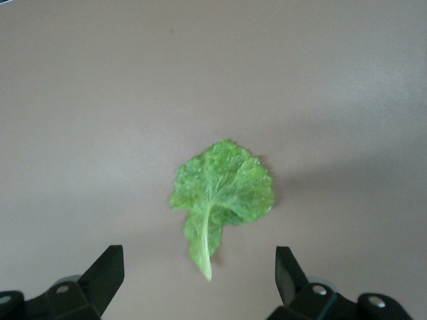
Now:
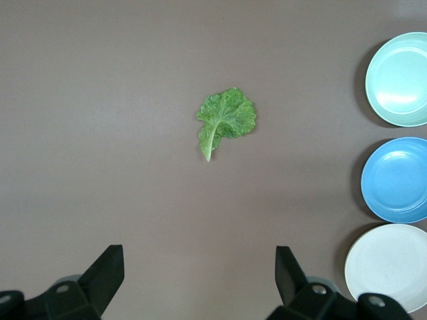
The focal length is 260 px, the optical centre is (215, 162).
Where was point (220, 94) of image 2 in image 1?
[201, 156]
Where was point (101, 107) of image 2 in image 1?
[25, 222]
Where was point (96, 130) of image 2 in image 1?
[27, 259]
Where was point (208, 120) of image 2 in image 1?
[191, 207]
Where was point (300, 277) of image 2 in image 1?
on the gripper
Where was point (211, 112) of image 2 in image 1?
[193, 190]
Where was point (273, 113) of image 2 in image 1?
[302, 165]
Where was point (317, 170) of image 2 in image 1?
[410, 245]
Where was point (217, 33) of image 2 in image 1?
[170, 58]
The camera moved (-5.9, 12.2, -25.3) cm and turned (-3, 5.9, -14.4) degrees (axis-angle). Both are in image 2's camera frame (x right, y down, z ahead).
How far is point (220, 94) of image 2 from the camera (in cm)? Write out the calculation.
In image 1: (201, 156)
Lens distortion: small
Without the rotation = (201, 156) rotated by (3, -5.9, 14.4) degrees = (178, 136)
Parallax in x = 178 - 220 = -42 px
Pixels from centre = 178 - 215 = -37 px
Depth = (focal length * move right - pixels from centre * move ahead) / parallax = (260 * (-5.9) - (-37) * (-25.3)) / (-42) = (-1534 - 936.1) / (-42) = -2470.1 / (-42) = 58.8 cm
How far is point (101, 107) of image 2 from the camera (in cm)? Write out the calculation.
In image 1: (25, 222)
Lens distortion: small
Without the rotation = (25, 222) rotated by (3, -5.9, 14.4) degrees = (-26, 156)
Parallax in x = -26 - 101 = -127 px
Pixels from centre = -26 - 215 = -241 px
Depth = (focal length * move right - pixels from centre * move ahead) / parallax = (260 * (-5.9) - (-241) * (-25.3)) / (-127) = (-1534 - 6097.3) / (-127) = -7631.3 / (-127) = 60.1 cm
